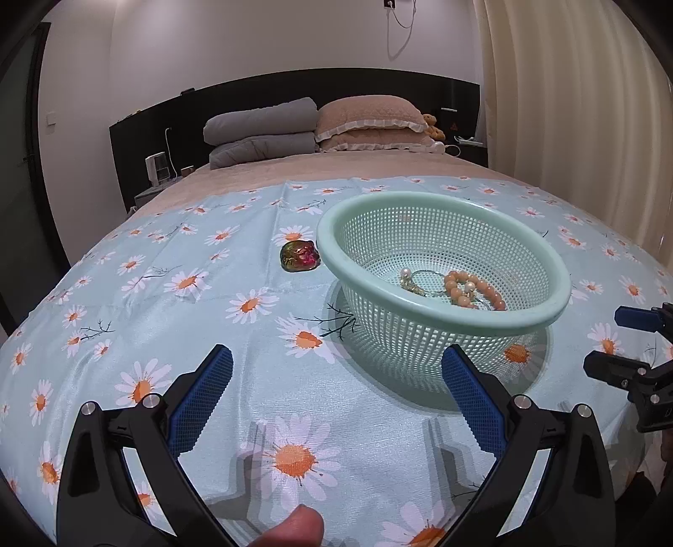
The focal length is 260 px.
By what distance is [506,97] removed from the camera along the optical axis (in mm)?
1087

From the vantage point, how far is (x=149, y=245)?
15.75 inches

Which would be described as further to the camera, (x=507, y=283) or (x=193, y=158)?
(x=193, y=158)

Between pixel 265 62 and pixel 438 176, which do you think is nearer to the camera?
pixel 438 176

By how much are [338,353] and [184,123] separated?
196.0cm

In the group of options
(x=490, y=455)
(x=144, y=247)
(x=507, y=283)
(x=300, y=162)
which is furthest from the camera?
(x=300, y=162)

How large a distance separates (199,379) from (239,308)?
15.9cm

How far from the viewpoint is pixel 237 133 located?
1161 millimetres

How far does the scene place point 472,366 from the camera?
8.7 cm

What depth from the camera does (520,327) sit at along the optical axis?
10.3 cm

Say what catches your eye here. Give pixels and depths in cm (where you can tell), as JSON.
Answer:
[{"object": "pale green perforated plastic basket", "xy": [543, 320], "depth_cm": 10.3}, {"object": "daisy-print cloth", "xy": [168, 337], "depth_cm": 19.9}, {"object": "peach bead bracelet", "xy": [475, 287]}]

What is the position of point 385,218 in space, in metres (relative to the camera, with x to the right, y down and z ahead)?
(0.053, -0.059, 0.267)

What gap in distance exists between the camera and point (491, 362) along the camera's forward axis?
0.165 m

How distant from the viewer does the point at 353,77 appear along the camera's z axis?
1397mm

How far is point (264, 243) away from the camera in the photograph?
0.343 m

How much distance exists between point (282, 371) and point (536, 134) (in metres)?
1.694

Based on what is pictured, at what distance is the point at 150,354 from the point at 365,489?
0.659 ft

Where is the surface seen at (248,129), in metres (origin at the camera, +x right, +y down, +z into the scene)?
(-0.463, -0.763, 1.164)
